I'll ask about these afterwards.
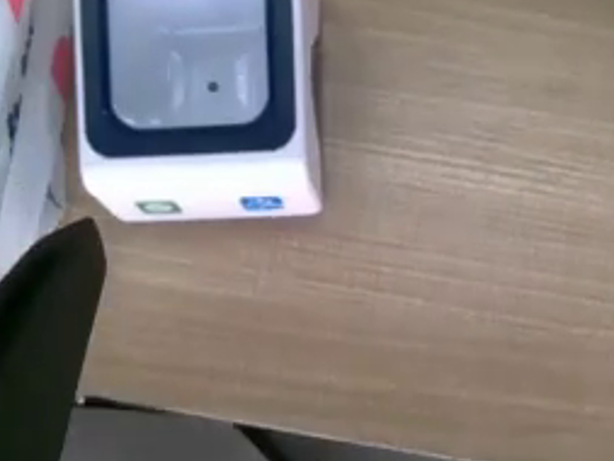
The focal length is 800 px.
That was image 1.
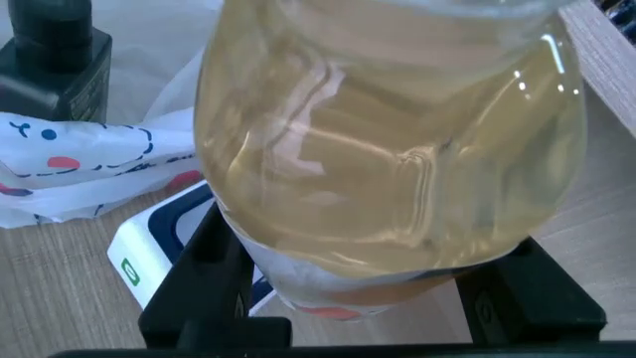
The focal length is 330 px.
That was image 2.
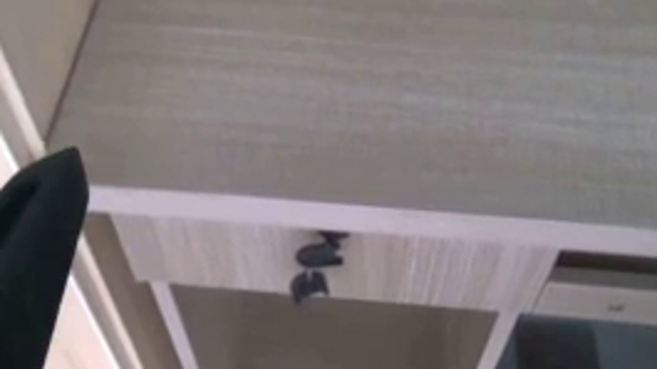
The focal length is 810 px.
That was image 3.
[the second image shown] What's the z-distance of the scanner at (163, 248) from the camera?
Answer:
Along the camera's viewing axis, the scanner at (163, 248) is 0.178 metres out.
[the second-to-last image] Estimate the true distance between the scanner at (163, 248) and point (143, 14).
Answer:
In the real scene, the scanner at (163, 248) and point (143, 14) are separated by 0.235 metres, point to point.
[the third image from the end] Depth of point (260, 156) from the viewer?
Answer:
The distance between the lens and point (260, 156) is 0.300 metres.
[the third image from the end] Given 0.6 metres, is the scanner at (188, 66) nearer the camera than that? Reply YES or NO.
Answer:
YES
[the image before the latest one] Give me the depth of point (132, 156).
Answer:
The depth of point (132, 156) is 0.186 metres.
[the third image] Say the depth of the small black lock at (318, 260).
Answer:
The distance between the lens and the small black lock at (318, 260) is 0.500 metres.
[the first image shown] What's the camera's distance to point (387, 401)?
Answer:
In camera coordinates, point (387, 401) has a depth of 0.331 metres.
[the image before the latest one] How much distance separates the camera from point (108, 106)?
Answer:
The z-distance from the camera to point (108, 106) is 0.252 metres.
